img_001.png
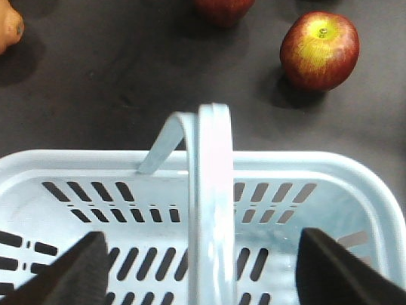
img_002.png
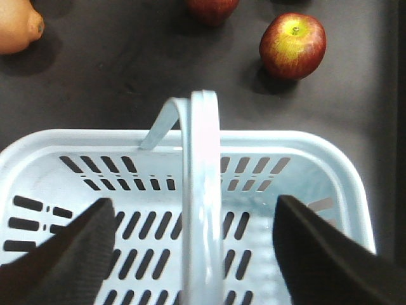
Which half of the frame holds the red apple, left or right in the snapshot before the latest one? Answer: right
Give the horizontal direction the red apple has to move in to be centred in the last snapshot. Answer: left
